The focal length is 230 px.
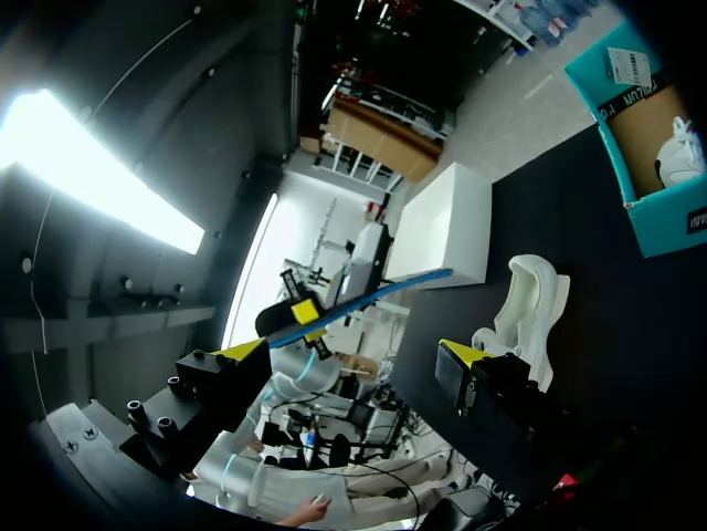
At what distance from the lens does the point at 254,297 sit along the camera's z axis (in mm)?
4571

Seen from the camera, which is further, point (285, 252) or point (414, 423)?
point (285, 252)

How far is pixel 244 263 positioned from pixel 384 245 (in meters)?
3.65

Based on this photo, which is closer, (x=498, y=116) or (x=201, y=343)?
(x=498, y=116)

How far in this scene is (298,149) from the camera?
5091mm

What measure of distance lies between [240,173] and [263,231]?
1.37 meters

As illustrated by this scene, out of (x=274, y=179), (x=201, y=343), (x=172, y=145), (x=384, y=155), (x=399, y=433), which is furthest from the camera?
(x=274, y=179)

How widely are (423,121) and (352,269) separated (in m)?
2.49

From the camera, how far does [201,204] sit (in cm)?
320.9

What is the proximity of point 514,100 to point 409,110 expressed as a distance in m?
1.78

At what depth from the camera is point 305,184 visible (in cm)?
510.9

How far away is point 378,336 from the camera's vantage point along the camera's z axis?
10.944ft

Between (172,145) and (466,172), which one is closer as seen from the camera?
(466,172)

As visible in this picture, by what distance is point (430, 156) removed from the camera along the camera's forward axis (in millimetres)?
3130

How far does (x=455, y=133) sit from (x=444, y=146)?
31.4 cm

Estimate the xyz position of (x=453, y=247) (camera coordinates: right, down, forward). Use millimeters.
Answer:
(226, -32, 507)

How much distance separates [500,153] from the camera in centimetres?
166.8

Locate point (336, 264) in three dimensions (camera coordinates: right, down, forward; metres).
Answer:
(-0.362, 0.072, 4.430)

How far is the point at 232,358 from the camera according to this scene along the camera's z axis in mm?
79

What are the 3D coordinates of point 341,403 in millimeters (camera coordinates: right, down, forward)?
(-132, 1379, 1975)

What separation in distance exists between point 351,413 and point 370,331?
6.416 ft

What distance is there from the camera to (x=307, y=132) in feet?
14.27

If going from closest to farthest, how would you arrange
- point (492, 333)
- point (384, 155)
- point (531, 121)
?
point (492, 333) → point (531, 121) → point (384, 155)
